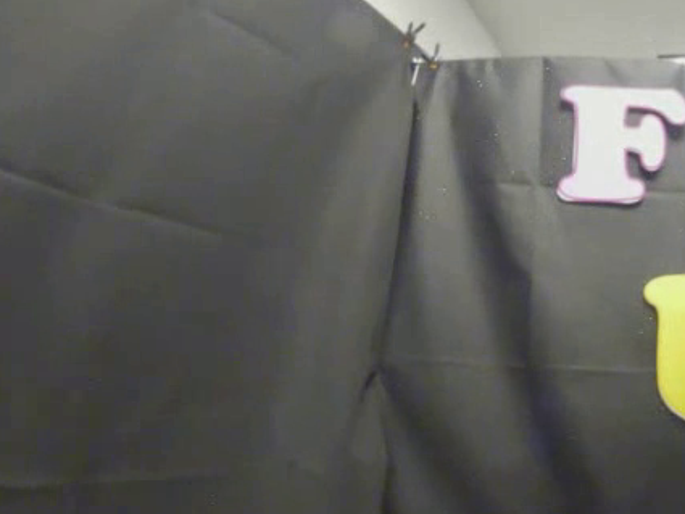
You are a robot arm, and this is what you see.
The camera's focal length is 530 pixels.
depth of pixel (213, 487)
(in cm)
approx. 68.6 centimetres

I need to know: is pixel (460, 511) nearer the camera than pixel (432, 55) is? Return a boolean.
true

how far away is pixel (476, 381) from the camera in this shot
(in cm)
approx. 85.0 centimetres

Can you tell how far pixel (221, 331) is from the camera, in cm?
approx. 73.9 centimetres

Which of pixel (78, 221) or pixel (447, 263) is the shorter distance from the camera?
pixel (78, 221)

